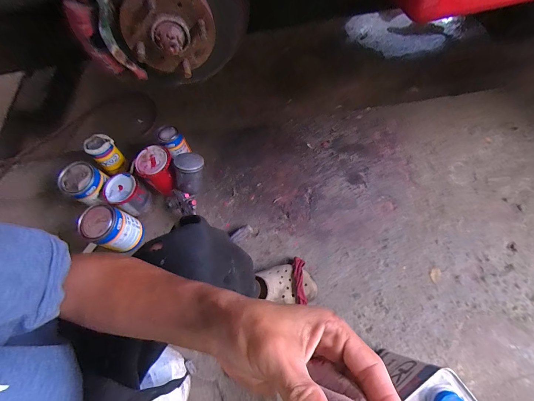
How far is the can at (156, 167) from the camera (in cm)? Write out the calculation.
Opposite edges: (160, 145), (160, 193)
True size ≈ 14.2 cm
Apparent size = 193 - 145 = 48 px
Focal length ≈ 270 px
Distance = focal length × true size / apparent size = 270 × 14.2 / 48 = 79.9 cm
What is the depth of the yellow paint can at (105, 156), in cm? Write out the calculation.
Opposite edges: (90, 136), (126, 170)
True size ≈ 15.5 cm
Apparent size = √((126 - 90)² + (170 - 136)²) = 50 px
Distance = focal length × true size / apparent size = 270 × 15.5 / 50 = 83.7 cm
